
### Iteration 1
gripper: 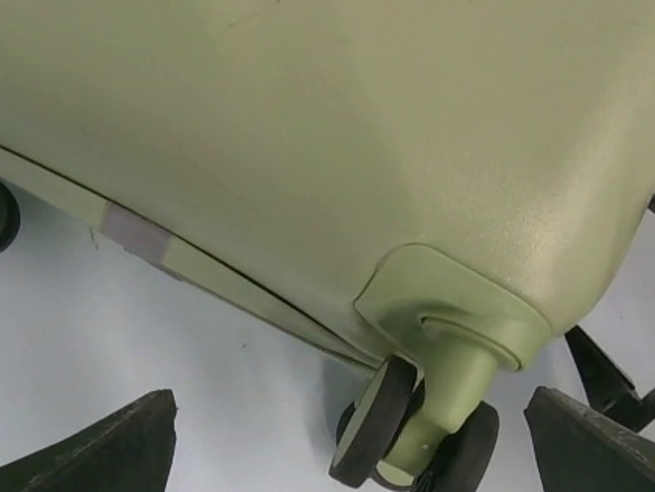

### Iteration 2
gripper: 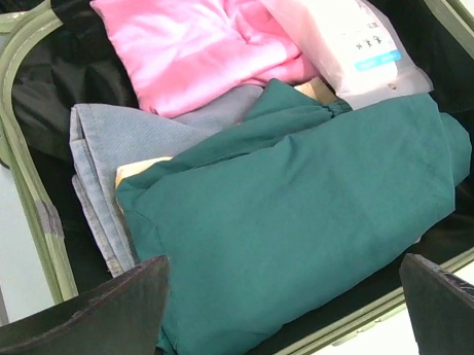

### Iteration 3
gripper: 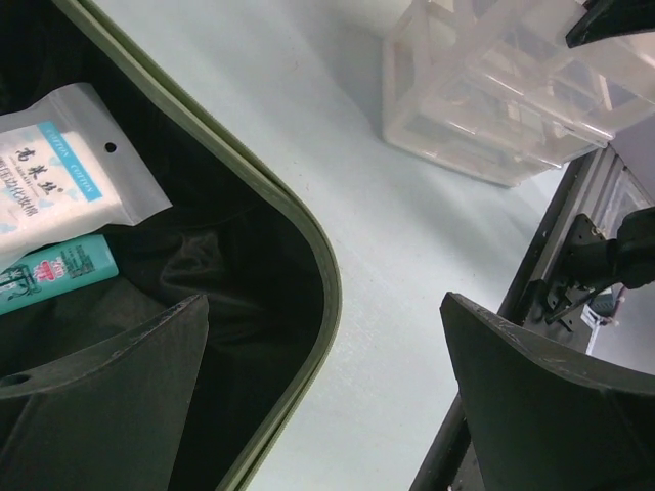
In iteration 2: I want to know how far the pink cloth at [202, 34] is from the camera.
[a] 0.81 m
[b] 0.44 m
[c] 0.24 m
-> [b]
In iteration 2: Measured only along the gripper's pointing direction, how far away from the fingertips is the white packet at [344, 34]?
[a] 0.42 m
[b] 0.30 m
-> [b]
